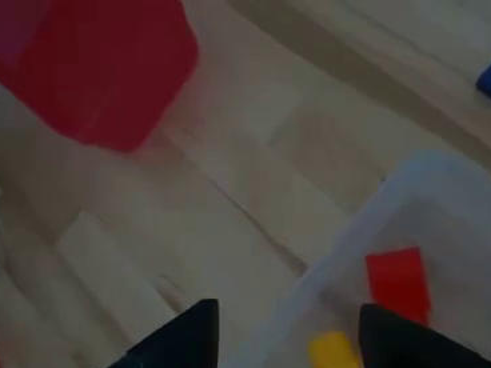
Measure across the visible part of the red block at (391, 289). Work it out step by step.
Real span ≈ 3.3 cm
Endpoints: (370, 293), (427, 284)
Span in pixels = √((427 − 370)² + (293 − 284)²) = 58 px
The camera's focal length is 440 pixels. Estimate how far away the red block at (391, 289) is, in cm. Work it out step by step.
Distance = focal length × real span / span in pixels = 440 × 3.3 / 58 = 25.0 cm
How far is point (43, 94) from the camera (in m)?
0.387
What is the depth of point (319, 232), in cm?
30.6
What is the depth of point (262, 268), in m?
0.315
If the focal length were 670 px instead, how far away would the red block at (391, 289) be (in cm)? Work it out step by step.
Distance = focal length × real span / span in pixels = 670 × 3.3 / 58 = 38.1 cm
